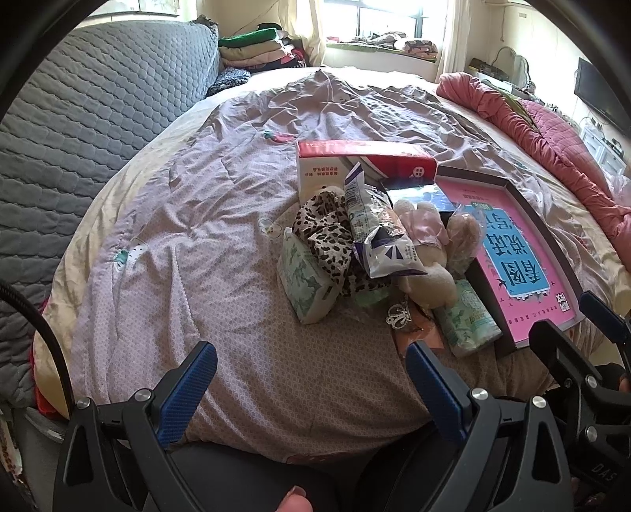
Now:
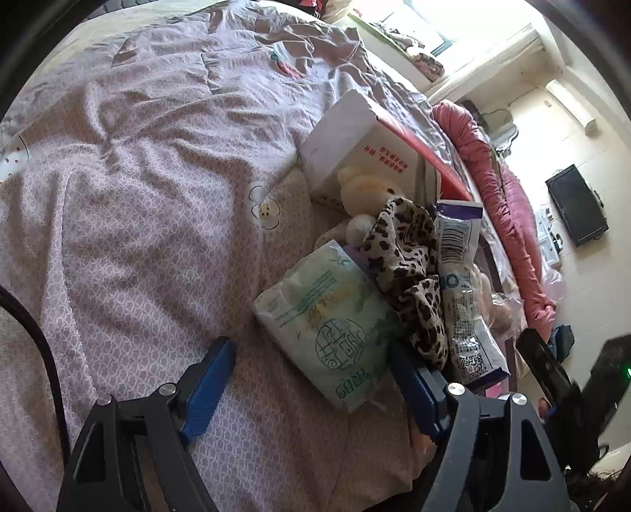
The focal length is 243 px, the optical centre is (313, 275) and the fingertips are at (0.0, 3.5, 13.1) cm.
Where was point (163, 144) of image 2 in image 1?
[216, 221]
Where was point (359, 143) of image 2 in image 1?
[300, 174]
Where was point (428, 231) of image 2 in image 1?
[337, 200]
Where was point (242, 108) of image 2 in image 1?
[252, 185]
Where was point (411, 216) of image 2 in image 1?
[321, 199]
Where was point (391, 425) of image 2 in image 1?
[373, 334]
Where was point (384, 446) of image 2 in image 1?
[368, 350]
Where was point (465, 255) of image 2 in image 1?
[359, 198]
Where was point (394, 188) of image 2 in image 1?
[329, 185]
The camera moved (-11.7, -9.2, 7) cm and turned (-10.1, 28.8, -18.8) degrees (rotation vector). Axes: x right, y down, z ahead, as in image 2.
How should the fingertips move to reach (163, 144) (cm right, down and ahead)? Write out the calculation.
In image 1: (216, 221)
Lens distortion: too large to triangulate
Depth ≈ 11.5 cm
Right of the camera ≈ -9.5 cm
Down from the camera ≈ -8.3 cm
From the fingertips = (right, down, depth) − fingertips = (-9.5, -8.3, 11.5) − (0.0, 3.5, 13.1) = (-9.5, -11.8, -1.6) cm
Between the fingers? no
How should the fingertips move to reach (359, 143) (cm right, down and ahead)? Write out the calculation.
In image 1: (300, 174)
Lens distortion: large, but it mostly cancels out here
Corrected for the turn = (300, 174) rotated by (10.1, -28.8, 18.8) degrees = (209, 79)
Parallax in x = 209 − 359 = -150 px
Pixels from centre = 209 − 313 = -104 px
Depth = (focal length × move right − pixels from centre × move ahead) ÷ parallax = (243 × (-11.7) − (-104) × 7) ÷ (-150) = (-2843.1 − (-728)) ÷ (-150) = -2115.1 ÷ (-150) = 14.1 cm
Right of the camera ≈ 3.1 cm
Down from the camera ≈ -8.8 cm
From the fingertips = (right, down, depth) − fingertips = (3.1, -8.8, 14.1) − (0.0, 3.5, 13.1) = (3.1, -12.3, 1.0) cm
Between the fingers? no
